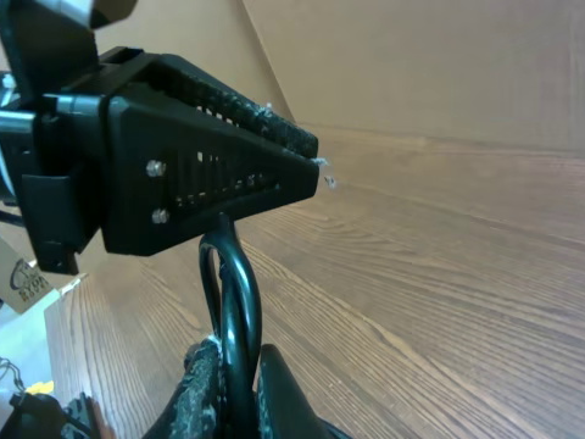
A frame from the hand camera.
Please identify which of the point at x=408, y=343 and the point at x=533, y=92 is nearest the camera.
the point at x=408, y=343

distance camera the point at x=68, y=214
~5.0 inches

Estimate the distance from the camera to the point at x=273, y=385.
~2.8 inches

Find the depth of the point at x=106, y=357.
~26.1 inches

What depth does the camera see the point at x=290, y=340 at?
~21.0 inches

